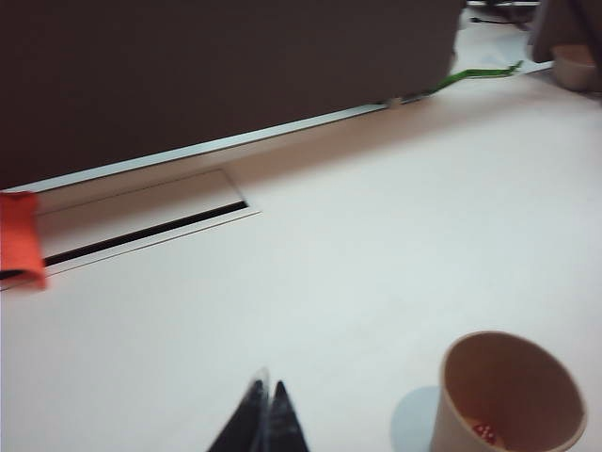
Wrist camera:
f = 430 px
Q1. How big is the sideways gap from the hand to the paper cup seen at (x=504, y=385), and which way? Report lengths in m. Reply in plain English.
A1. 0.132 meters to the right, approximately.

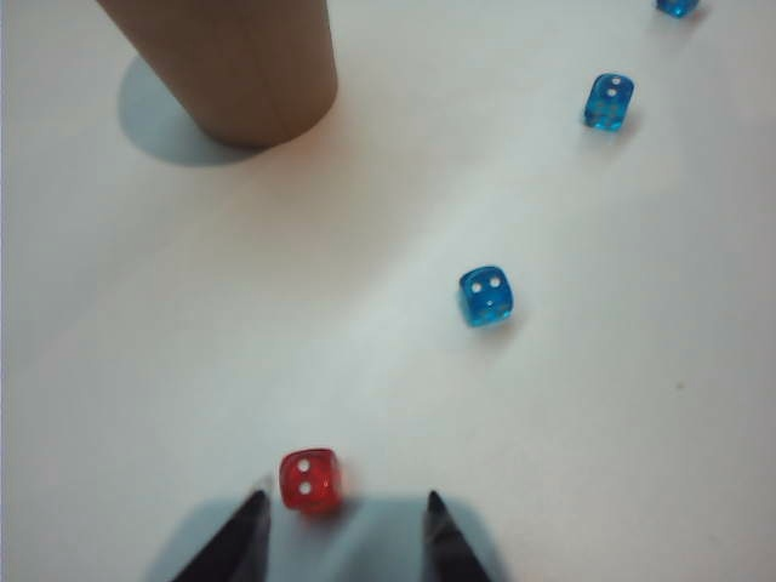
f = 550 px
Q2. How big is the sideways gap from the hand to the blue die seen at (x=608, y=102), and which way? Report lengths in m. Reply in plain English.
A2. 0.069 meters to the right, approximately.

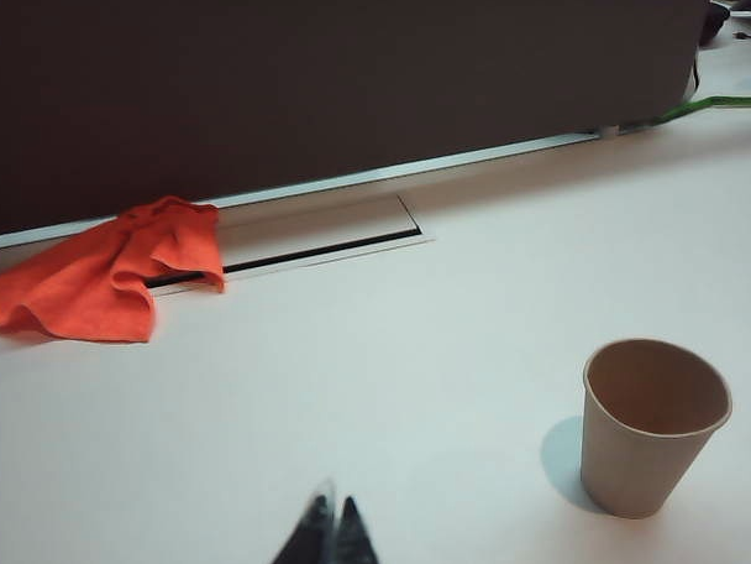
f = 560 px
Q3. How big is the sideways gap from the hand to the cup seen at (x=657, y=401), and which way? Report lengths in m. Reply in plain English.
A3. 0.175 meters to the right, approximately.

